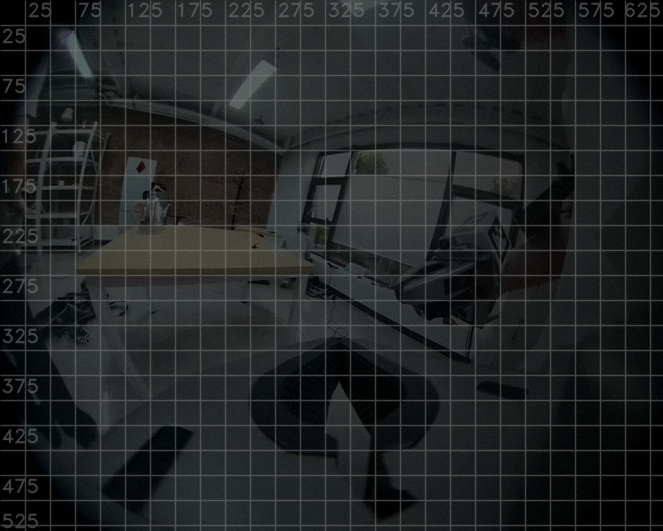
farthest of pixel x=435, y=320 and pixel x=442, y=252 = pixel x=435, y=320
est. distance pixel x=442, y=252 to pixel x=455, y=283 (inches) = 2.8
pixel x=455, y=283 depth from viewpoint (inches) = 6.3
